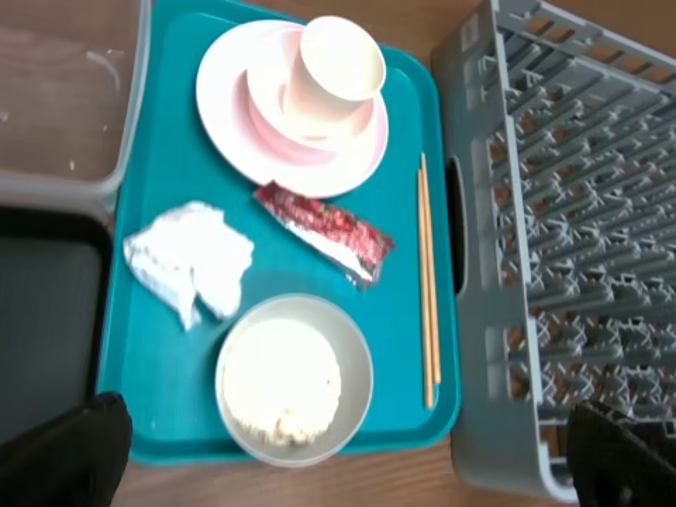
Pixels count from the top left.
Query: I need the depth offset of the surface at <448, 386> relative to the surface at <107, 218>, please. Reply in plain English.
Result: How much farther the surface at <448, 386> is than the surface at <107, 218> from the camera: 81 mm.
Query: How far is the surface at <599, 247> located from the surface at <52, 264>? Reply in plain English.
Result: Measured point to point, the surface at <599, 247> and the surface at <52, 264> are 538 mm apart.
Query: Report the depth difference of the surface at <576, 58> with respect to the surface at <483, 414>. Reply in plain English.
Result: The distance from the camera to the surface at <576, 58> exceeds that to the surface at <483, 414> by 158 mm.
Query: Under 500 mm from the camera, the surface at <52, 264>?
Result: Yes.
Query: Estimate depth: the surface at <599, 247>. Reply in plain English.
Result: From where the picture was taken, the surface at <599, 247> is about 514 mm away.
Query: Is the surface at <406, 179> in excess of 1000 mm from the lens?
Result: No.
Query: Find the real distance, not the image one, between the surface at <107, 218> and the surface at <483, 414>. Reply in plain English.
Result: The real-world distance between the surface at <107, 218> and the surface at <483, 414> is approximately 341 mm.
